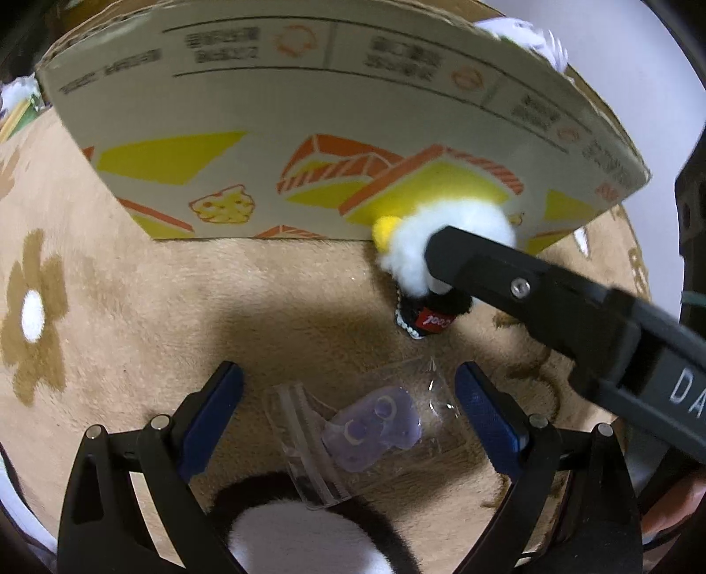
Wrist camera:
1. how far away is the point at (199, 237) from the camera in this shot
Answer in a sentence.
The point at (199, 237) sits 0.114m from the camera.
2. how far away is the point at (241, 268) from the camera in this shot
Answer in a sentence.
The point at (241, 268) sits 0.118m from the camera.
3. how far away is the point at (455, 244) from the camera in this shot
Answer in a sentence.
The point at (455, 244) sits 0.084m from the camera.
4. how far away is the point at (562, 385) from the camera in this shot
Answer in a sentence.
The point at (562, 385) sits 0.137m from the camera.
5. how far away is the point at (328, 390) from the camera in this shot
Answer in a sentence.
The point at (328, 390) sits 0.111m from the camera.
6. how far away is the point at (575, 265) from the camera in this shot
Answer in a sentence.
The point at (575, 265) sits 0.171m from the camera.
